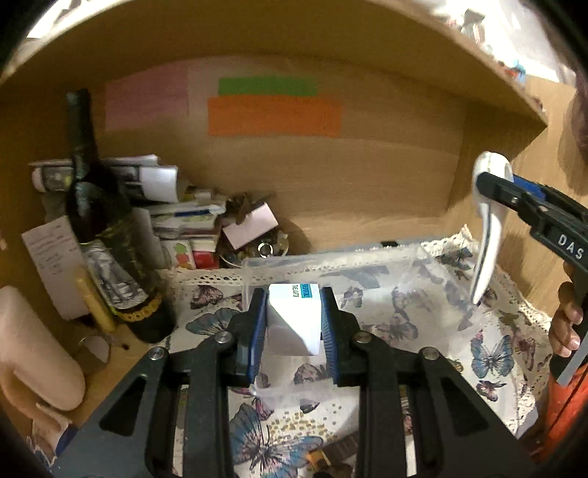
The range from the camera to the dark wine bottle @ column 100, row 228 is 13.9 cm.
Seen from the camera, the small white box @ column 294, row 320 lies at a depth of 10.9 cm.
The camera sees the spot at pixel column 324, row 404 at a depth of 17.5 cm.
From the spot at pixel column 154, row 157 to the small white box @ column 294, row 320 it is 19.3 cm.
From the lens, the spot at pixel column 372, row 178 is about 38.4 cm away.
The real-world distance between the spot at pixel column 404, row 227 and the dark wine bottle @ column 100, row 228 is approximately 52.3 cm.
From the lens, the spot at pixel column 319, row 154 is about 34.2 cm away.
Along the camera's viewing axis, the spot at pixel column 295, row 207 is 38.2 cm out.
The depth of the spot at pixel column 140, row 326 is 19.9 cm.
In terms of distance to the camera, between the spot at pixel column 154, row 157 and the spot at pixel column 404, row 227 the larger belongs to the spot at pixel column 404, row 227.
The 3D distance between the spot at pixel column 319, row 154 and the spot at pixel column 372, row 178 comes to 11.4 cm.
